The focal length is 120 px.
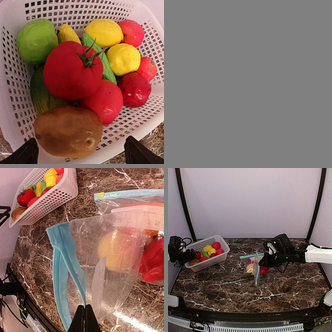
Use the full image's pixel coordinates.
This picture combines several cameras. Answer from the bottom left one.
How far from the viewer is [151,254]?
14.9 centimetres

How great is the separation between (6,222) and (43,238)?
31.5cm

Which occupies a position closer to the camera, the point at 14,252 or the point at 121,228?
the point at 121,228

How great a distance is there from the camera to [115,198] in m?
0.21

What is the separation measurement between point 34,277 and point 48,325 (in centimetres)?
19.0

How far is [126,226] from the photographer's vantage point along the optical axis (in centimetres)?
15.6

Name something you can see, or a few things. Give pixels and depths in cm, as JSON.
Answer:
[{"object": "basket", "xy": [60, 192], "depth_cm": 29.8}]

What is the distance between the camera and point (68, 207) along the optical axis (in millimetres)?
375

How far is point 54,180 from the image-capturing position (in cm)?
35.3

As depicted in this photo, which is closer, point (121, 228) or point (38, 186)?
point (121, 228)

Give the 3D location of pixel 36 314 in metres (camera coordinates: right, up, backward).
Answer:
(-0.178, -0.249, -0.384)

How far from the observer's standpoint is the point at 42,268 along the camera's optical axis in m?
0.40

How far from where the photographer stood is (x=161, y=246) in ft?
0.45

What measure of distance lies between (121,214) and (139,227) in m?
0.03

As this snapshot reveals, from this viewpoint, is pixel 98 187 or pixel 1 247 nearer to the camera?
pixel 98 187

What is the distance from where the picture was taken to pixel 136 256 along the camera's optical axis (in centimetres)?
16.2

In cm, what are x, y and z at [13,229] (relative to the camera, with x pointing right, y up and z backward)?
(-39.4, 11.9, -58.9)

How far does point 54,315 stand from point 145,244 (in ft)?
1.08
